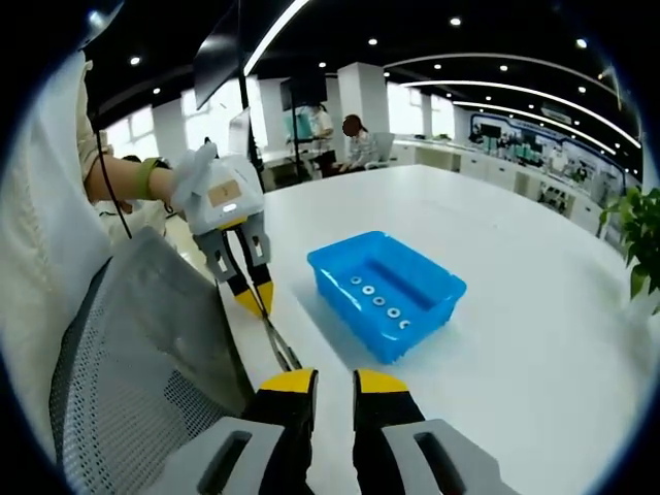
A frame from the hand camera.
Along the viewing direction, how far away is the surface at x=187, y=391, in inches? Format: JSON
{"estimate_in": 6.4}

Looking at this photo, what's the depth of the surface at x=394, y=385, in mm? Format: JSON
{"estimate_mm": 82}

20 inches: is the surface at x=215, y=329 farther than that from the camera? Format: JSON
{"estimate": false}

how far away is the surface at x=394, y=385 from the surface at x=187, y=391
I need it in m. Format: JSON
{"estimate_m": 0.215}

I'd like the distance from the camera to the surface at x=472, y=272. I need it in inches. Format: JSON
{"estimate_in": 11.9}

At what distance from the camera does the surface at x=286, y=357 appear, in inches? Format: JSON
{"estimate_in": 8.5}

